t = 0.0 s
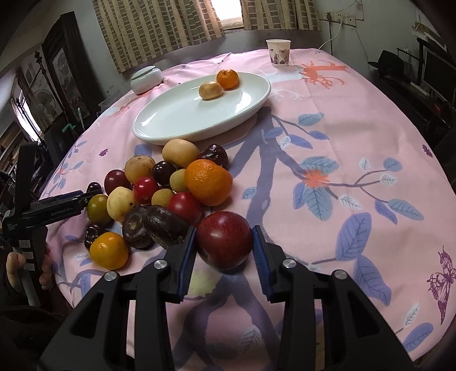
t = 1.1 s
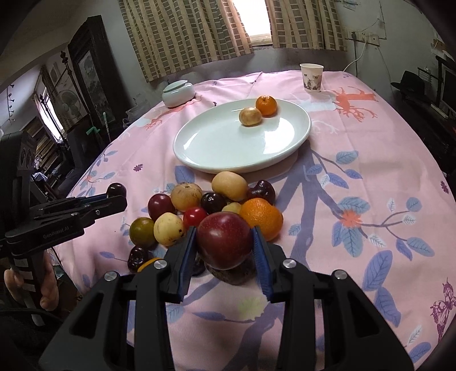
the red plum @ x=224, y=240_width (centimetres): 3.6
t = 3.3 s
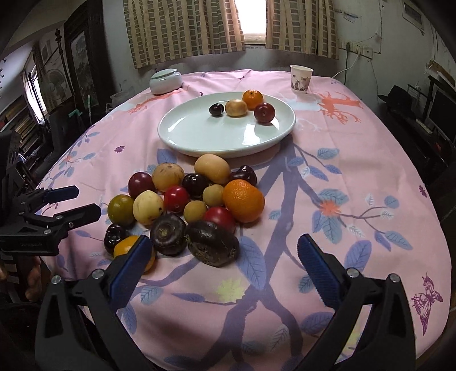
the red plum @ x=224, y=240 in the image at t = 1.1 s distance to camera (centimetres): 10.1
